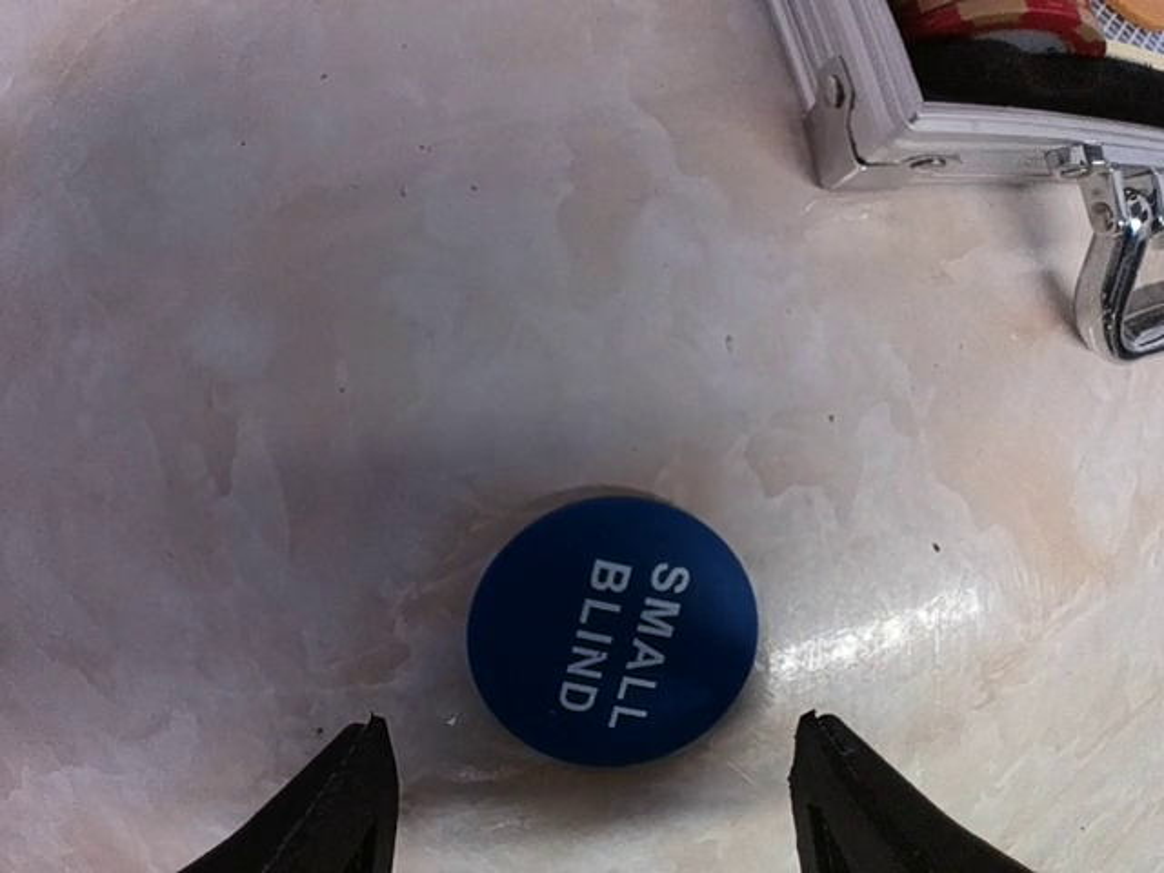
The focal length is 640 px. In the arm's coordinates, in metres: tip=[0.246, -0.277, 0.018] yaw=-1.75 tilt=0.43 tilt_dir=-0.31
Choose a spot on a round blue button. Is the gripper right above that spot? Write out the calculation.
Round blue button: at (615, 626)
Going straight down, the gripper lands at: (588, 730)
Gap right in the image ≈ 0.004 m
Gap up in the image ≈ 0.020 m
Image right, in the arm's axes = (cos(yaw), sin(yaw)) = (cos(-1.75), sin(-1.75)) = (-0.178, -0.984)
Image up, in the arm's axes = (-sin(yaw), cos(yaw)) = (0.984, -0.178)
Move = gap right × image right + gap up × image up = 0.004 × (-0.178, -0.984) + 0.020 × (0.984, -0.178) = (0.019, -0.007) m
Target = tip + move = (0.246, -0.277) + (0.019, -0.007) = (0.265, -0.284) m
Distance to move = √(0.019² + (-0.007)²) = 0.02025 m
Lined up (within 0.02 m)? 0.02025 ≥ 0.02, so no
